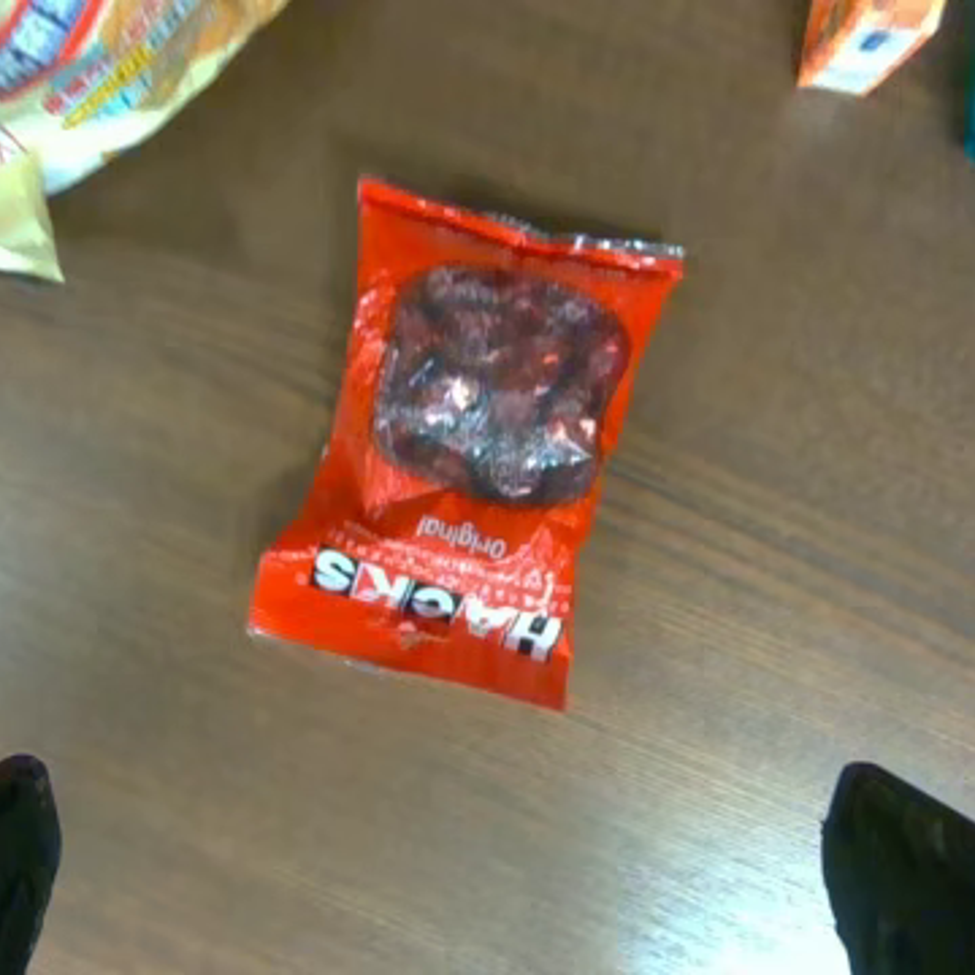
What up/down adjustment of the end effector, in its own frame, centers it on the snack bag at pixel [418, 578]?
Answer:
8.3cm down
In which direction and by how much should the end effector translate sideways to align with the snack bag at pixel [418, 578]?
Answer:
0.7cm left
